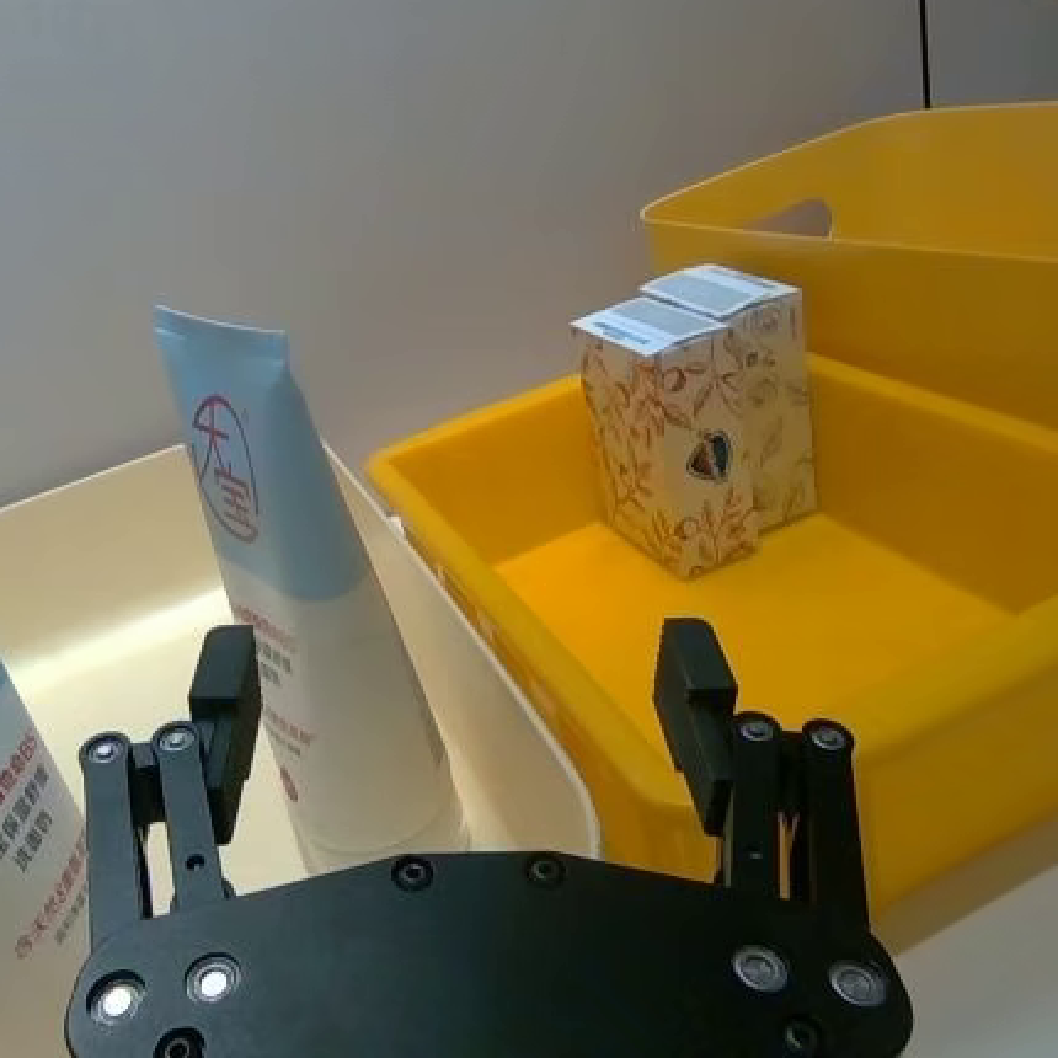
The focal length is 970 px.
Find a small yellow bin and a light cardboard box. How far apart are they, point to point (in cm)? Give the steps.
Small yellow bin: at (995, 596), depth ≈ 32.8 cm
Light cardboard box: at (660, 367), depth ≈ 34.8 cm
Difference across the image ≈ 13.6 cm
Depth difference = 34.8 - 32.8 = 2.0 cm
Distance = √(difference across the image² + depth difference²) = √(13.6² + 2.0²) = 13.7 cm
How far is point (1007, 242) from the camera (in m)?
0.51
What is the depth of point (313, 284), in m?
0.47
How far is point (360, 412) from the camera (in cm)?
50.0
